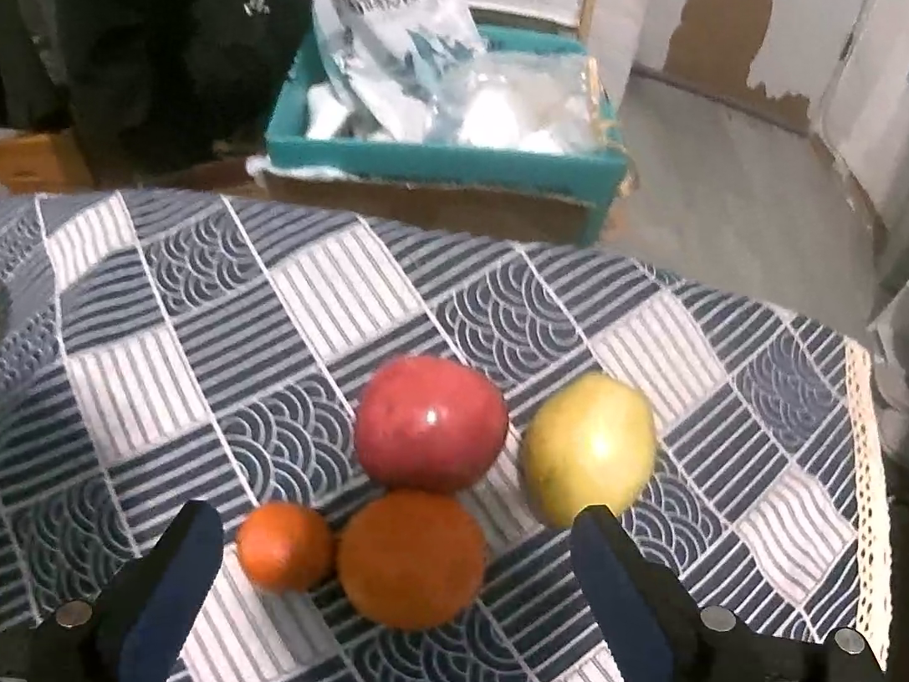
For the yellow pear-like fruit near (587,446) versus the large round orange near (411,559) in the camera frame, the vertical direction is up.
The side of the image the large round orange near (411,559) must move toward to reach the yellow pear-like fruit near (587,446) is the right.
